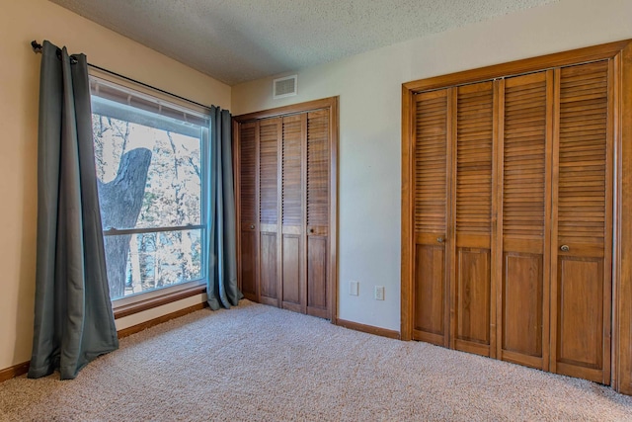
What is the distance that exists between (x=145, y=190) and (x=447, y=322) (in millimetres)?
2781

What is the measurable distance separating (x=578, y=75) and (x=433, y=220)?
130 cm

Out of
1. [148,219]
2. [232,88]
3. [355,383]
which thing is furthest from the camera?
[232,88]

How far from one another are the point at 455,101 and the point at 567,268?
1.38 m

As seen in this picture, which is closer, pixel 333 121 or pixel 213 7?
pixel 213 7

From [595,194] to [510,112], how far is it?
2.45ft

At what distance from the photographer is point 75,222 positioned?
6.73ft

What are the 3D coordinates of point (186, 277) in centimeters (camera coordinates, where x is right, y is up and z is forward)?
(-134, -68, 315)

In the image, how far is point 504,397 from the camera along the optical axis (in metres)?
1.76

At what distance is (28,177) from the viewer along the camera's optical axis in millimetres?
1987

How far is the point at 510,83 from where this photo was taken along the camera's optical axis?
215 cm

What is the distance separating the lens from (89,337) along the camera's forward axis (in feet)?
7.09

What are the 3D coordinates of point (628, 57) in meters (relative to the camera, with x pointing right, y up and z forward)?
(1.85, 0.91, 1.81)

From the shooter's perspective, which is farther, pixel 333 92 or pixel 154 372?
pixel 333 92

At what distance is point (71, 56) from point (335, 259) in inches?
98.9

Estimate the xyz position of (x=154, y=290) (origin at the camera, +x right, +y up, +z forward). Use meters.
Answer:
(-1.50, -0.73, 2.84)

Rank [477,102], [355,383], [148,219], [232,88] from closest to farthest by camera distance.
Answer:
[355,383] < [477,102] < [148,219] < [232,88]

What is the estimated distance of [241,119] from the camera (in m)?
3.45

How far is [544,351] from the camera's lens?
6.72 ft

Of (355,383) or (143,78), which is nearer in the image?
(355,383)

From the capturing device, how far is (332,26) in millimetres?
2287

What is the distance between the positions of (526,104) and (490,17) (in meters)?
0.67

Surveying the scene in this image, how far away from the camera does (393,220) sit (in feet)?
8.36
